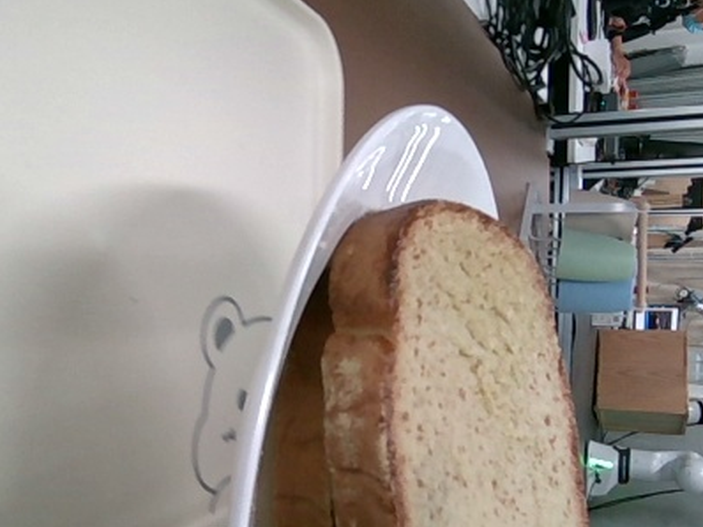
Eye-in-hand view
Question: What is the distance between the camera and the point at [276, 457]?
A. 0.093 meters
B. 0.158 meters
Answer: B.

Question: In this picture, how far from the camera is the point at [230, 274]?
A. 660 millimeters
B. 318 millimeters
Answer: B.

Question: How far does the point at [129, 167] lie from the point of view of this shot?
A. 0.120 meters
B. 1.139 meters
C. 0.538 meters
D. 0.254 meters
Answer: D.

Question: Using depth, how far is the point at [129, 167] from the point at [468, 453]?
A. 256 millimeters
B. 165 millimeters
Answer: B.

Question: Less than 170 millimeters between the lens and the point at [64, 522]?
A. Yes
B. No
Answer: B.

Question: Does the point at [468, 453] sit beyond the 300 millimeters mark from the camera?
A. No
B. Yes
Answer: A.

